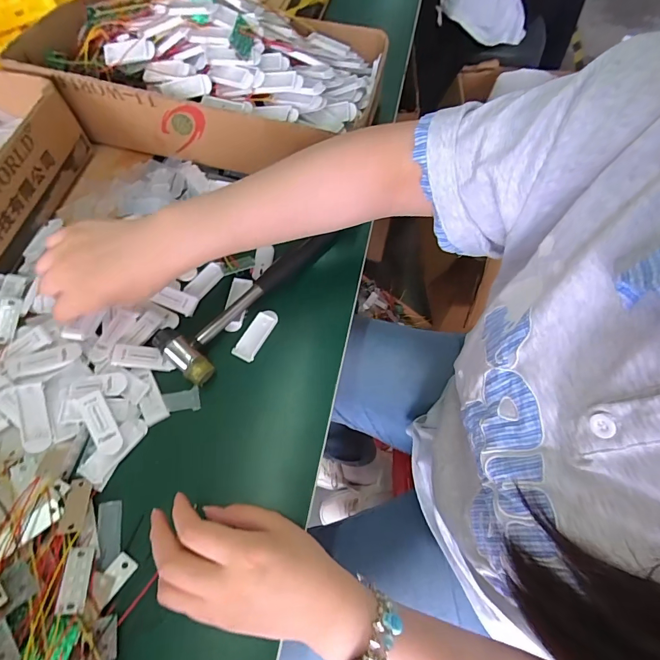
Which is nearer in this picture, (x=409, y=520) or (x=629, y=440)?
(x=629, y=440)

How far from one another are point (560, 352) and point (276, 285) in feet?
0.874

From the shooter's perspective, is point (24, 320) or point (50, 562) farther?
point (24, 320)

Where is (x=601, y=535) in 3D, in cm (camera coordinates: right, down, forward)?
(14.0, 10.6, 20.4)

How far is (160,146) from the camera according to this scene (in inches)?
18.64

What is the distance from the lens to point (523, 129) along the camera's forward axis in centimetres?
25.9

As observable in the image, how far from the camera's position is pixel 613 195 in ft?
0.739

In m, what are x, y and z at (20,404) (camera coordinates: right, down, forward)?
(-0.256, 0.062, 0.327)

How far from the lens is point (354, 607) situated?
263 millimetres

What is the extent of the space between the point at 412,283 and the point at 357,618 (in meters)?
1.145

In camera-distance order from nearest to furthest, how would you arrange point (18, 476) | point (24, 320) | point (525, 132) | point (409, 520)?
1. point (525, 132)
2. point (18, 476)
3. point (24, 320)
4. point (409, 520)

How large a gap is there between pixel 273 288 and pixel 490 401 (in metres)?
0.234

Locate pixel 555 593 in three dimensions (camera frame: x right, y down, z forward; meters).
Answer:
(0.126, 0.147, 0.220)

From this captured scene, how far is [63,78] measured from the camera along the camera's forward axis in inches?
16.48

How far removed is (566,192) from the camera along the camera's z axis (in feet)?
0.842

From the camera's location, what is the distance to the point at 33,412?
328 mm

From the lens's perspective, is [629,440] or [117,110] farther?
[117,110]

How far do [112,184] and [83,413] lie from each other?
0.276 m

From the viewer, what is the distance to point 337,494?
0.838 meters

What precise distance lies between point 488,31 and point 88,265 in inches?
47.59

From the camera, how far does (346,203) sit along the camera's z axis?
13.83 inches

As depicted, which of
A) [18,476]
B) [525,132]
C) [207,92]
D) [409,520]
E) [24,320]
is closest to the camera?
[525,132]

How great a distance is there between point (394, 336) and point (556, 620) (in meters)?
0.380
